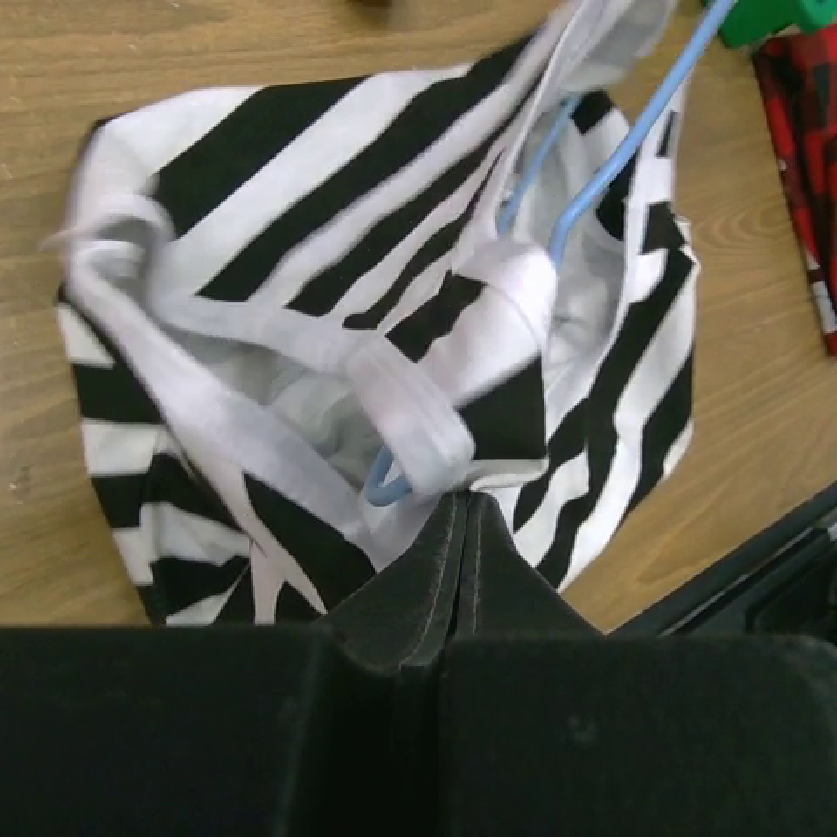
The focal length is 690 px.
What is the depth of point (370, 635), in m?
0.075
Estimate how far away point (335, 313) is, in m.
0.269
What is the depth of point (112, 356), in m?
0.224
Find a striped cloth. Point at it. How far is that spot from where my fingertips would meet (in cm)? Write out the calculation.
Where the fingertips would meet: at (470, 513), depth ≈ 14.9 cm
Striped cloth: at (295, 292), depth ≈ 26.4 cm
Ahead = object depth - fingertip depth = 26.4 - 14.9 = 11.5 cm
Right of the fingertips ≈ -7.3 cm
Down from the fingertips ≈ -7.1 cm
Total distance = √(ahead² + right² + down²) = √(11.5² + (-7.3)² + (-7.1)²) = 15.4 cm
